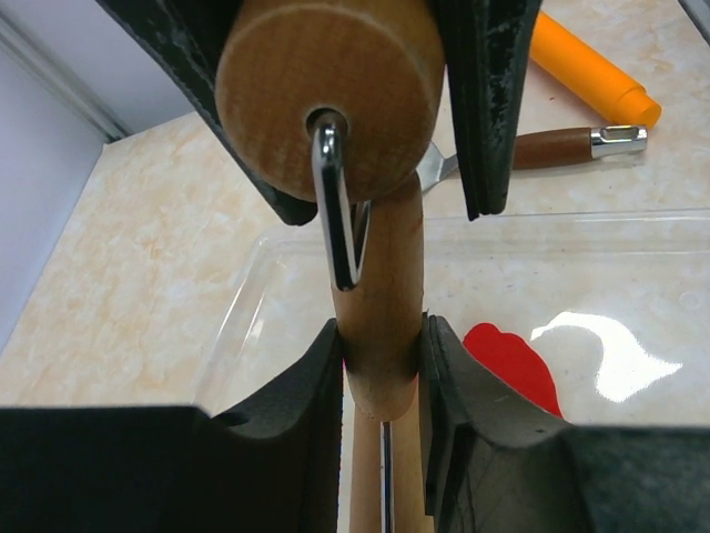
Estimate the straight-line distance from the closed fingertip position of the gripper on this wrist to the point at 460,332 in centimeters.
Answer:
17.3

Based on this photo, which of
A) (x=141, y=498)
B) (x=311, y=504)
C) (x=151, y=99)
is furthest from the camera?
(x=151, y=99)

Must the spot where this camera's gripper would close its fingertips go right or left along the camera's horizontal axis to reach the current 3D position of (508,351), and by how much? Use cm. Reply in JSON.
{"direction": "right", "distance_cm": 8.3}

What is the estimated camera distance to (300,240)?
42.5 centimetres

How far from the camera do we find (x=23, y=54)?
64.0 centimetres

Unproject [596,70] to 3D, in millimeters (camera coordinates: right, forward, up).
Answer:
(180, 343, 146)

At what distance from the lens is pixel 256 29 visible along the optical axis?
0.181 ft

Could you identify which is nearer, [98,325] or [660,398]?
[660,398]

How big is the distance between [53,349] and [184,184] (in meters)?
0.21

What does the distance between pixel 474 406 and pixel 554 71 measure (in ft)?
1.24

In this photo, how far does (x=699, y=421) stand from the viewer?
227 millimetres

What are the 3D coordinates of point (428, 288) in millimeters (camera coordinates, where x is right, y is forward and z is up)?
(53, 340, -15)

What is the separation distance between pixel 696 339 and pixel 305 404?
0.837ft

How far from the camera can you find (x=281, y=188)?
69 mm

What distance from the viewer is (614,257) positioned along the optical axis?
0.29 metres

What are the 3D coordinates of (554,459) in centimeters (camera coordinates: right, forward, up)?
(1.8, 4.2, -1.7)

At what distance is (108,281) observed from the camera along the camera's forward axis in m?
0.52

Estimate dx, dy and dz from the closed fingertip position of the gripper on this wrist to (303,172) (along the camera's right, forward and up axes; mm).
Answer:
(-18, -84, 32)

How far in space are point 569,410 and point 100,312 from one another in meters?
0.44

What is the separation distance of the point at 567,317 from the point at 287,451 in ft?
0.88

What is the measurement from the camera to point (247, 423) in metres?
0.07

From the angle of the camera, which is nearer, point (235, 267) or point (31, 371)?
point (235, 267)

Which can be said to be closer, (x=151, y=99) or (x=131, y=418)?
(x=131, y=418)

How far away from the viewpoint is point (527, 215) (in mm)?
337

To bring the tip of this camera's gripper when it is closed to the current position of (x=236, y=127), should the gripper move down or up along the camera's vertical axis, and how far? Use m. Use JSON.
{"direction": "up", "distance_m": 0.038}

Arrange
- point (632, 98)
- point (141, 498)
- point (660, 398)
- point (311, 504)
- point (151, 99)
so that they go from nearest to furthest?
1. point (141, 498)
2. point (311, 504)
3. point (660, 398)
4. point (632, 98)
5. point (151, 99)

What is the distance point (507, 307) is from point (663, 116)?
7.45 inches
